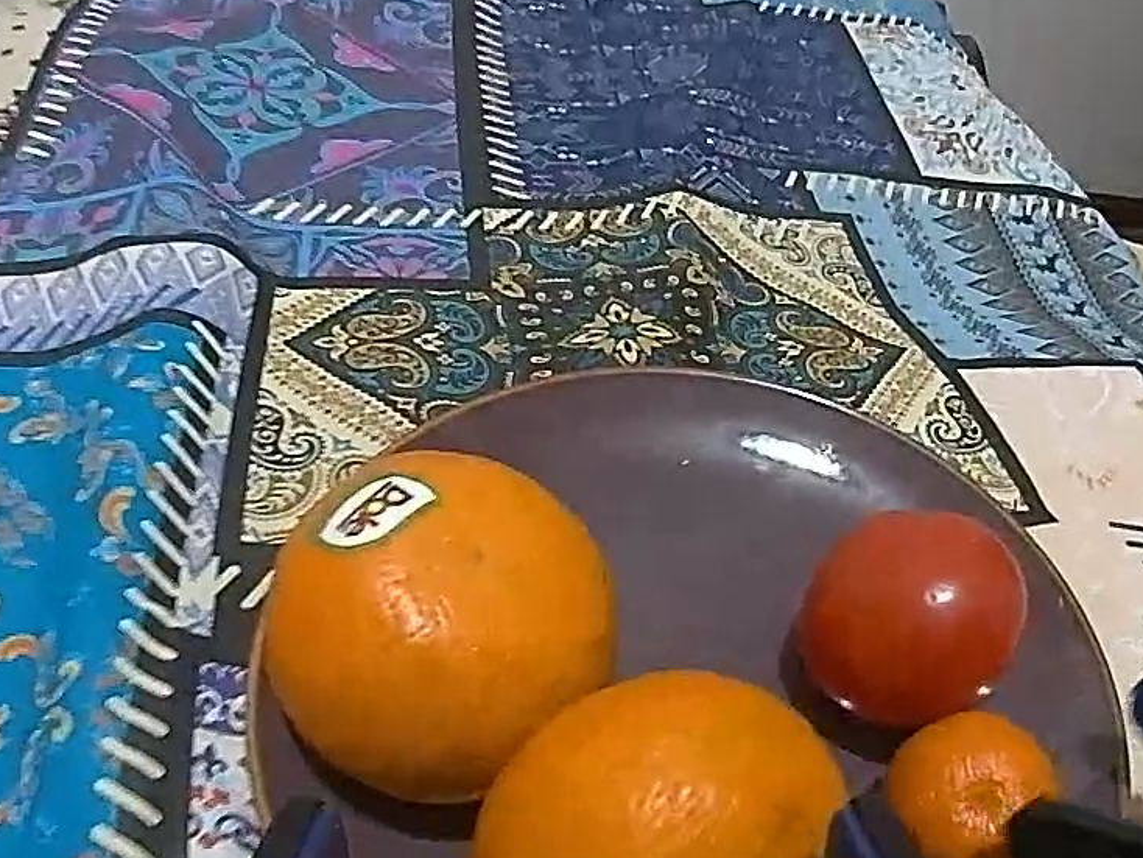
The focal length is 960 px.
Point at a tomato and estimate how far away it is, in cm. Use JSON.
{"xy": [913, 609], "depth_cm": 18.5}
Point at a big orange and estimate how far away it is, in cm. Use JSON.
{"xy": [436, 601], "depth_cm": 15.8}
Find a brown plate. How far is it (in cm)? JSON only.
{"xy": [713, 489], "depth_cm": 24.9}
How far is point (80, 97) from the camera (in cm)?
32.4
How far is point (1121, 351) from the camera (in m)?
0.35
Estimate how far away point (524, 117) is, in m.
0.40
